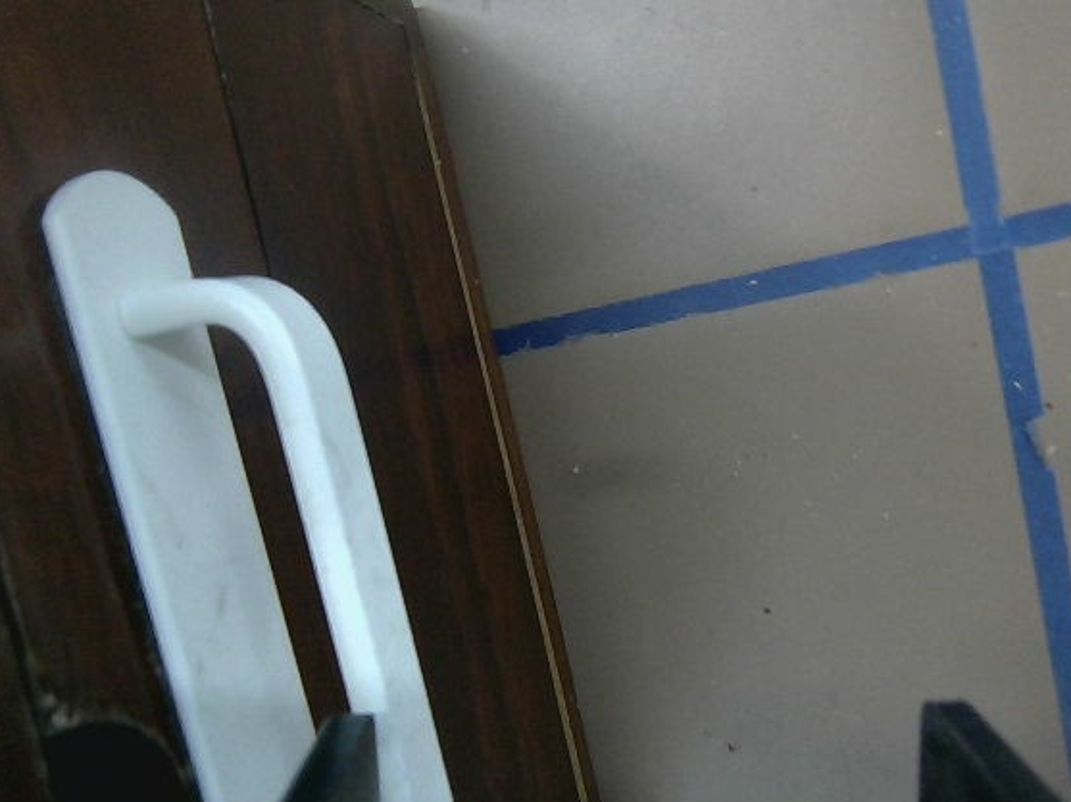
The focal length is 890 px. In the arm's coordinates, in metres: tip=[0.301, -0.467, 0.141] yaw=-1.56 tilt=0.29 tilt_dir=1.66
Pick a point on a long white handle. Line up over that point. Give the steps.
Long white handle: pixel (139, 308)
Going straight down, the gripper lands at: (738, 528)
Error right in the image ≈ -0.080 m
Error up in the image ≈ 0.077 m
Image right, in the arm's axes = (cos(yaw), sin(yaw)) = (cos(-1.56), sin(-1.56)) = (0.011, -1.000)
Image up, in the arm's axes = (-sin(yaw), cos(yaw)) = (1.000, 0.011)
Move = error right × image right + error up × image up = -0.080 × (0.011, -1.000) + 0.077 × (1.000, 0.011) = (0.076, 0.081) m
Target = tip + move = (0.301, -0.467) + (0.076, 0.081) = (0.377, -0.386) m
Distance to move = √(0.076² + 0.081²) = 0.111 m
Lined up before moving (within 0.02 m)? 0.111 ≥ 0.02, so no
